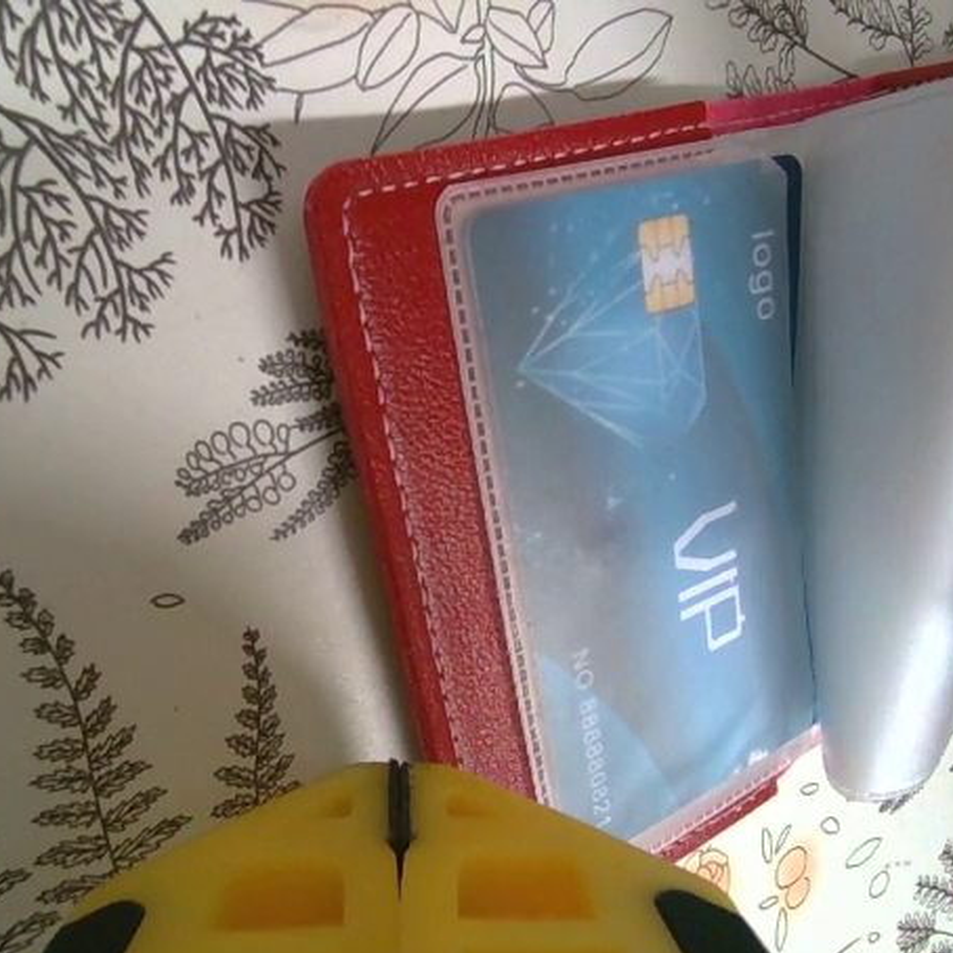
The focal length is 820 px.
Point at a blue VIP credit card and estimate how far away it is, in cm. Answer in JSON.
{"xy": [634, 313], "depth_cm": 9.8}
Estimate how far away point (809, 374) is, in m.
0.115
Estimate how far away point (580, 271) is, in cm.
9.3
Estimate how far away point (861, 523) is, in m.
0.114
